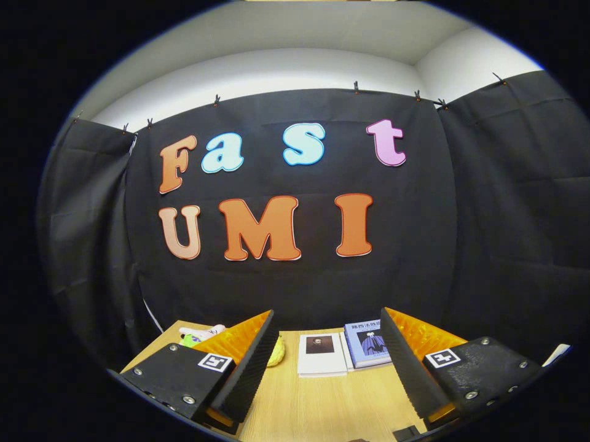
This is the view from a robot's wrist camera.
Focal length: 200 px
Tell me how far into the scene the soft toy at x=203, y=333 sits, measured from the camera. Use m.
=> Depth: 0.618 m.
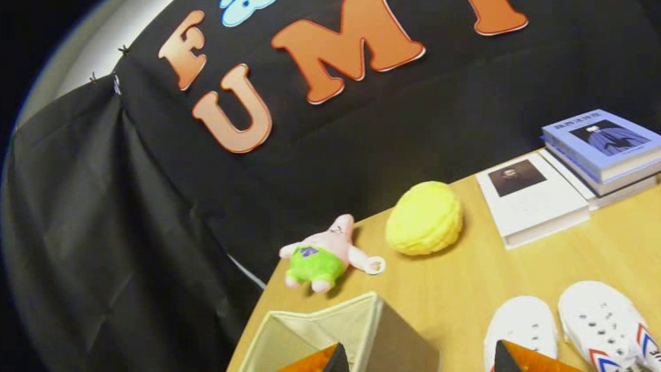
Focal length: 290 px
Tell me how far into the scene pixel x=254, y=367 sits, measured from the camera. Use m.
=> Depth: 0.286 m.
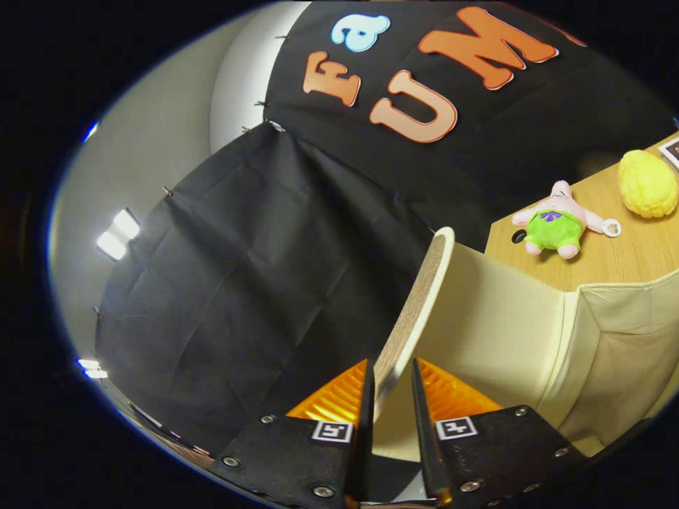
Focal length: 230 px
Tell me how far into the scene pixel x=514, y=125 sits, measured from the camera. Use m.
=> Depth: 0.436 m.
